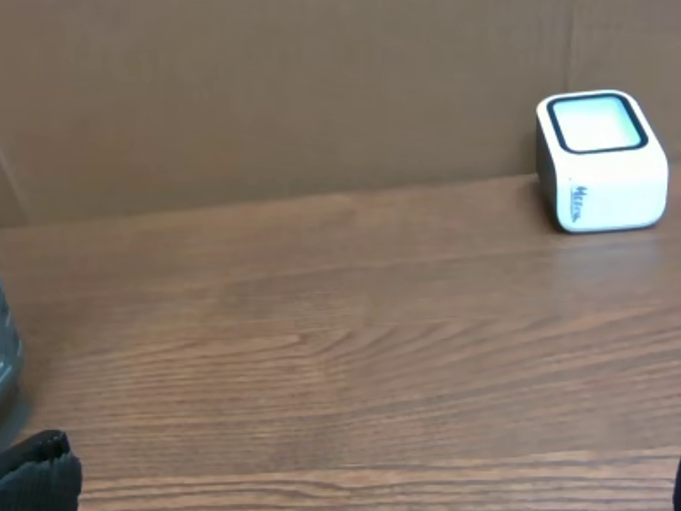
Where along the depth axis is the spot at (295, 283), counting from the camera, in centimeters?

47.5 centimeters

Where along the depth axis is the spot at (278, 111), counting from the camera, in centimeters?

61.9 centimeters

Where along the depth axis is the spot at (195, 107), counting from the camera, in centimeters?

62.9 centimeters

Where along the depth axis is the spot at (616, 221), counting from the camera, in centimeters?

46.8 centimeters

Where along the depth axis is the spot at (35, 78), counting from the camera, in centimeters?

63.7 centimeters

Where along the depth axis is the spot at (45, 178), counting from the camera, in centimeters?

70.0 centimeters

